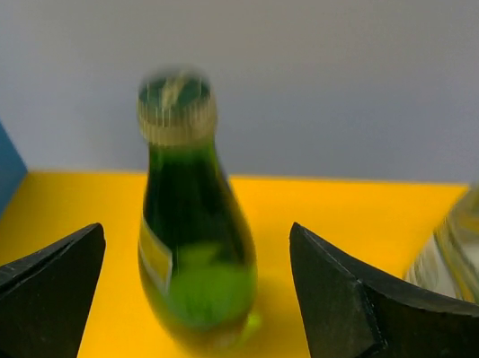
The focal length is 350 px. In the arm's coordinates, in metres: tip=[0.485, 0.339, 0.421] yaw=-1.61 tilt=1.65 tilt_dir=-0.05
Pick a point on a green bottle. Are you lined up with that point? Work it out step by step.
Green bottle: pixel (197, 258)
Where the gripper would land if it went straight down: (195, 233)
Gap right in the picture ≈ 0.000 m
Gap up in the picture ≈ -0.007 m
Picture right, in the arm's axes = (cos(yaw), sin(yaw)) = (cos(-1.61), sin(-1.61)) = (-0.039, -0.999)
Picture up, in the arm's axes = (-sin(yaw), cos(yaw)) = (0.999, -0.039)
Move = gap right · picture right + gap up · picture up = 0.000 · (-0.039, -0.999) + (-0.007) · (0.999, -0.039) = (-0.007, 0.000) m
Target = tip + move = (0.485, 0.339) + (-0.007, 0.000) = (0.478, 0.339) m
Length of the move = √((-0.007)² + 0.000²) = 0.007 m
Lined up (within 0.02 m)? 0.007 < 0.02, so yes
